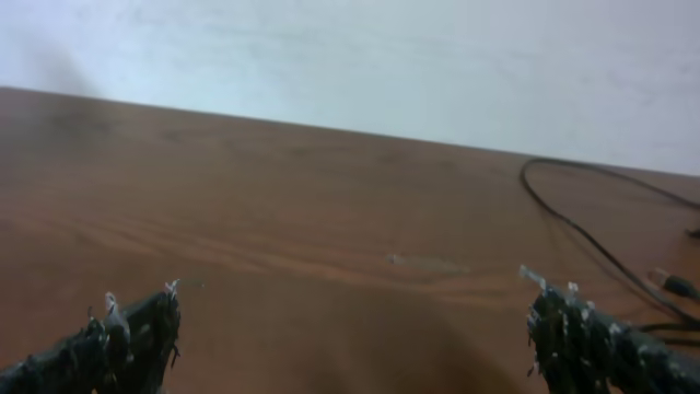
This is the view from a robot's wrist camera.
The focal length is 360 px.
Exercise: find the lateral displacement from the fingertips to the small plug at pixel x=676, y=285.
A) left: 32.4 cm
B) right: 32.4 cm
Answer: B
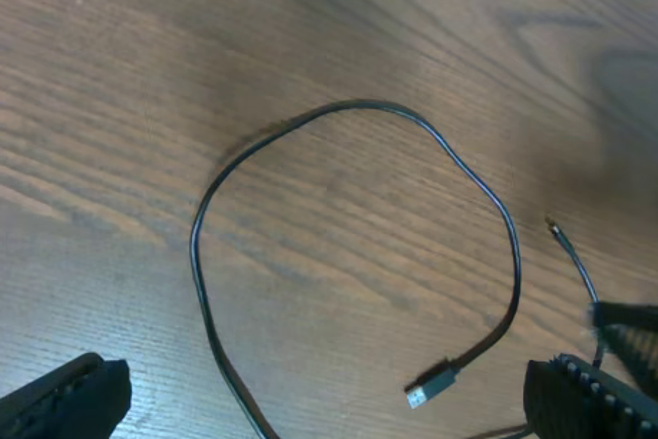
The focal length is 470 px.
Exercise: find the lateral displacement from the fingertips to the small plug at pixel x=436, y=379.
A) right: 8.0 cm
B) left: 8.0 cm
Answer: A
